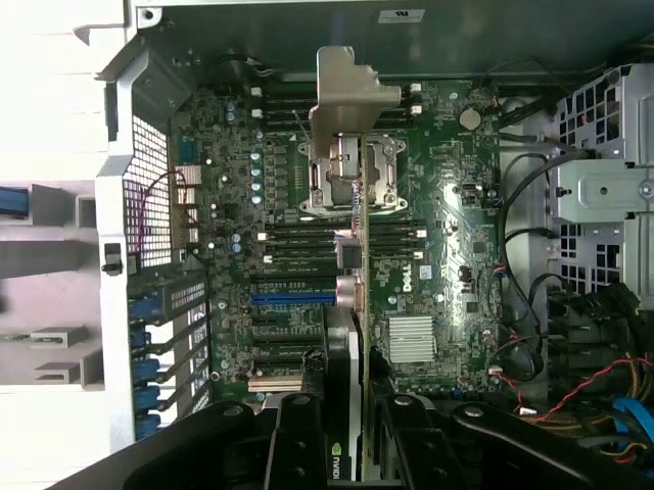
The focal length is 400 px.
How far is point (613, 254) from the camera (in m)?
0.325
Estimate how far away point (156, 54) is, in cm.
26.4
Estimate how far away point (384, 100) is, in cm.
12.1
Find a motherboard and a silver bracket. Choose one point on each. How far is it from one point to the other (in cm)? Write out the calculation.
Motherboard: pixel (271, 211), depth ~ 38.6 cm
Silver bracket: pixel (353, 97), depth ~ 12.0 cm
Offset across the image ~ 6.1 cm
Depth offset = 38.6 - 12.0 = 26.6 cm
Distance = sqrt(offset across the image**2 + depth offset**2) = sqrt(6.1**2 + 26.6**2) = 27.3 cm
